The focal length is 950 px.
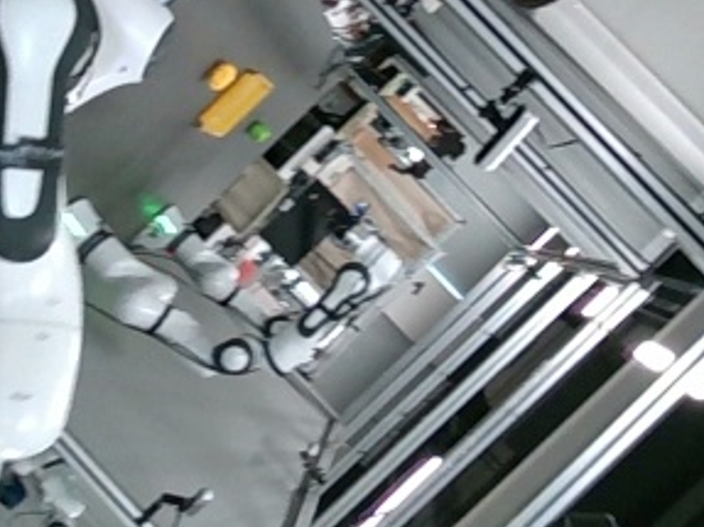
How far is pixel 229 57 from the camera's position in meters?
2.70

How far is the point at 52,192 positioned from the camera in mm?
808

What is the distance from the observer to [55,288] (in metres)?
0.85

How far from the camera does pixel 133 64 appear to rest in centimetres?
87.0

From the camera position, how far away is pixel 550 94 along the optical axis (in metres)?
1.38
